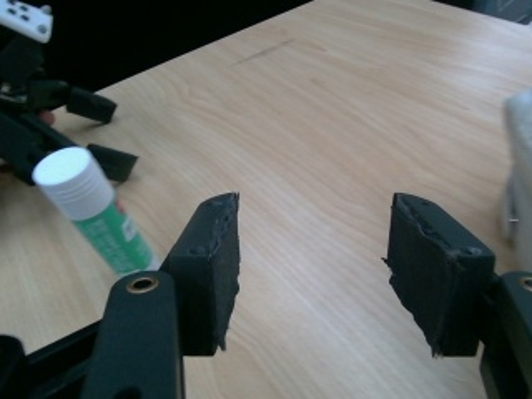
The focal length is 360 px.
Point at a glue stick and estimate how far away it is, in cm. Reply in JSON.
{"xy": [68, 178], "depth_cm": 15.8}
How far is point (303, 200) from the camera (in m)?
0.264
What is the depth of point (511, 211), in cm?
20.9
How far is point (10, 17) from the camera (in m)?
0.221
